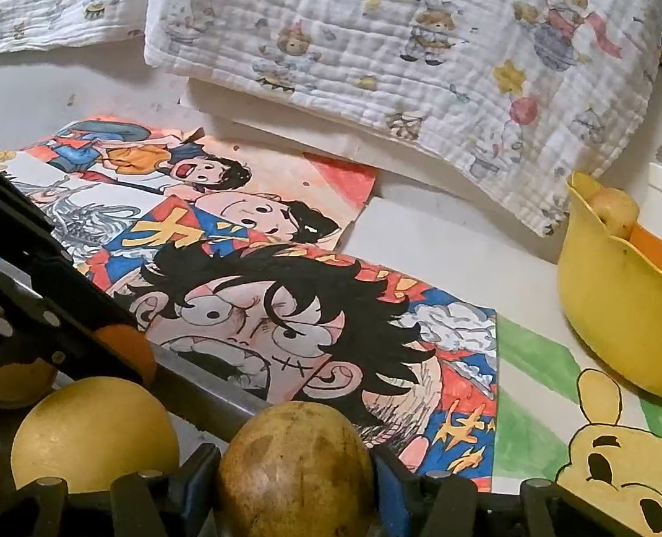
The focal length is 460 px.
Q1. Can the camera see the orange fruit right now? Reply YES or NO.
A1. YES

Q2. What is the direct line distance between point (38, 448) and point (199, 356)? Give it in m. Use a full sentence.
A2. The estimated distance from point (199, 356) to point (38, 448) is 0.119m.

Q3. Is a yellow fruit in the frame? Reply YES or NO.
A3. YES

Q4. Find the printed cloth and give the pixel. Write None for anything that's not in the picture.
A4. (412, 29)

